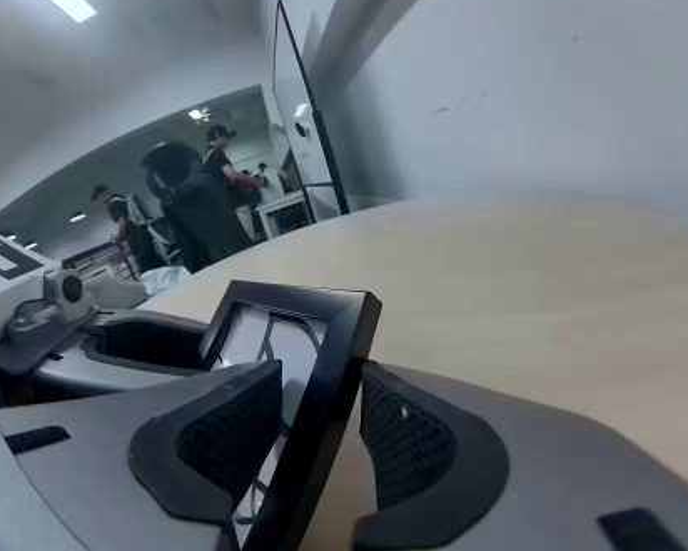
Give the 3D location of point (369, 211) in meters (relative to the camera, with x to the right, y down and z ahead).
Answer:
(0.077, -0.183, 0.709)

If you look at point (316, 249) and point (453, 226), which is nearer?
point (453, 226)

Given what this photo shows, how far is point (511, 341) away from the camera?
0.590 ft

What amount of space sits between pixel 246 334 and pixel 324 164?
1009mm

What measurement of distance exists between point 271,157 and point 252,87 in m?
0.908

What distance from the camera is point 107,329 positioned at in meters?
0.128

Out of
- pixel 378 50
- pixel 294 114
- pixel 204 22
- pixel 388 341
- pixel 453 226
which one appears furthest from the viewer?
pixel 204 22

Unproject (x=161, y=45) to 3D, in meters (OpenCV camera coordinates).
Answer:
(-1.916, -2.450, 1.594)

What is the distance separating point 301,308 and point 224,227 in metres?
0.751

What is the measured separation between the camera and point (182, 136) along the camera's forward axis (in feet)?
8.349

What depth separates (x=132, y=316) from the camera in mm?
148

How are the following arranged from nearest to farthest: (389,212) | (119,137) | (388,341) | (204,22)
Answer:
(388,341) < (389,212) < (204,22) < (119,137)

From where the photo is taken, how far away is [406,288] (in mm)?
297

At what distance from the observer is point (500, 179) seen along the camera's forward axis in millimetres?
570

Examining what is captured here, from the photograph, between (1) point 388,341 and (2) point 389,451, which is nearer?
(2) point 389,451

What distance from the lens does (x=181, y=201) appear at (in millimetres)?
696

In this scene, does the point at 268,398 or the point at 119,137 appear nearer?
the point at 268,398

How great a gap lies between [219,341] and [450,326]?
0.607 feet

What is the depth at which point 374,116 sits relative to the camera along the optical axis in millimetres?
996

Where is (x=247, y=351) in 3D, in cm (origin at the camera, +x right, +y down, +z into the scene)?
(-5.2, 4.3, 13.1)

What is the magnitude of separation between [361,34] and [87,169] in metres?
4.037

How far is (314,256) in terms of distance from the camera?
0.490 meters

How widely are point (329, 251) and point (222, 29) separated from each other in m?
3.082
